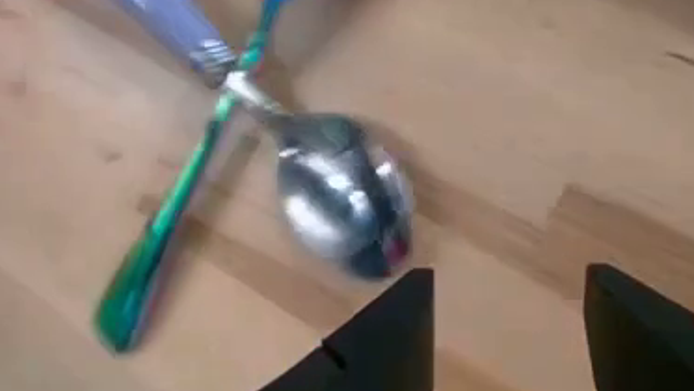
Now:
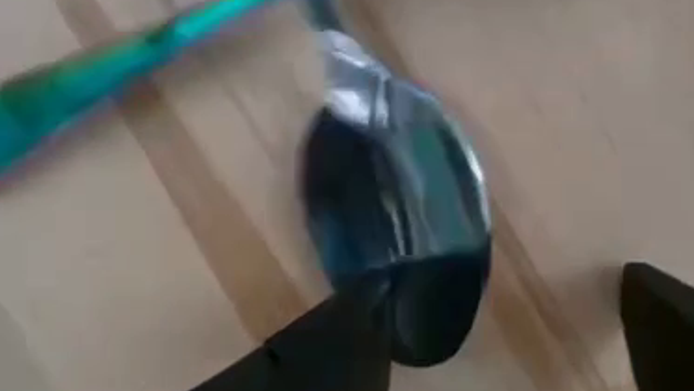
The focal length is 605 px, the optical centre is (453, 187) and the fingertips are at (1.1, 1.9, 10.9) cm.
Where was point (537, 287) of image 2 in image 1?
[504, 217]
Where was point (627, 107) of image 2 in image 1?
[450, 62]
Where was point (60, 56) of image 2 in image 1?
[138, 234]
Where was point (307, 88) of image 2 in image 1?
[273, 162]
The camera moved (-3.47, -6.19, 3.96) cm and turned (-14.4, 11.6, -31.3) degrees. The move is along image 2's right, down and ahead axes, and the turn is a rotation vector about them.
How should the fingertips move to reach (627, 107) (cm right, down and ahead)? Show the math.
Same point in image 1: (450, 62)
Lens distortion: small
Without the rotation = (450, 62) rotated by (14.4, -11.6, 31.3) degrees = (442, -119)
Shift in y = -119 - 107 = -226 px
Pixels from centre = -119 - 187 = -306 px
Depth = (focal length × move down - pixels from centre × move ahead) / shift = (605 × (-6.19) - (-306) × 3.96) / (-226) = (-3744.95 - (-1211.76)) / (-226) = -2533.19 / (-226) = 11.2 cm
Right of the camera = (x - centre x) × depth / focal length = (627 - 453) × 11.2 / 605 = 3.2 cm
Down from the camera = (y - centre y) × depth / focal length = (107 - 187) × 11.2 / 605 = -1.5 cm
Offset = (right, down, depth) - fingertips = (3.2, -1.5, 11.2) - (1.1, 1.9, 10.9) = (2.1, -3.4, 0.3) cm
Is that point where the fingertips would close? no
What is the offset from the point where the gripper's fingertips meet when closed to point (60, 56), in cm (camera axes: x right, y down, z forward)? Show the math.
Same point in image 1: (138, 234)
Lens distortion: small
Without the rotation = (138, 234) rotated by (14.4, -11.6, 31.3) degrees = (16, -160)
Shift in y = -160 - 56 = -216 px
Pixels from centre = -160 - 187 = -347 px
Depth = (focal length × move down - pixels from centre × move ahead) / shift = (605 × (-6.19) - (-347) × 3.96) / (-216) = (-3744.95 - (-1374.12)) / (-216) = -2370.83 / (-216) = 11.0 cm
Right of the camera ≈ -7.3 cm
Down from the camera ≈ -2.4 cm
Offset = (right, down, depth) - fingertips = (-7.3, -2.4, 11.0) - (1.1, 1.9, 10.9) = (-8.4, -4.3, 0.1) cm
Is that point where the fingertips would close? no
